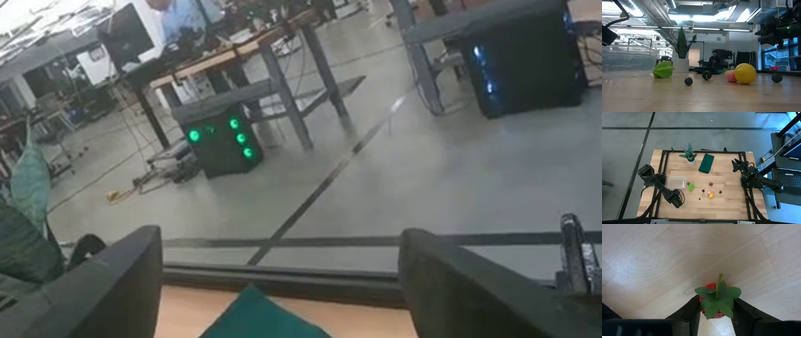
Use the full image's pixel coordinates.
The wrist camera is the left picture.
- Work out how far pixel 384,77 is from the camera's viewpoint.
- I'd say 280.1 cm.
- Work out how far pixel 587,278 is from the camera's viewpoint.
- I'd say 31.5 cm.
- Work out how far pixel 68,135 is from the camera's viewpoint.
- I'd say 297.9 cm.
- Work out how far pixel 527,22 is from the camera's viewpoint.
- I'd say 244.7 cm.
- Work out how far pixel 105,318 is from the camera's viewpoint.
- I'd say 6.8 cm.
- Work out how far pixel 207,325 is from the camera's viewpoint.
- I'd say 46.2 cm.
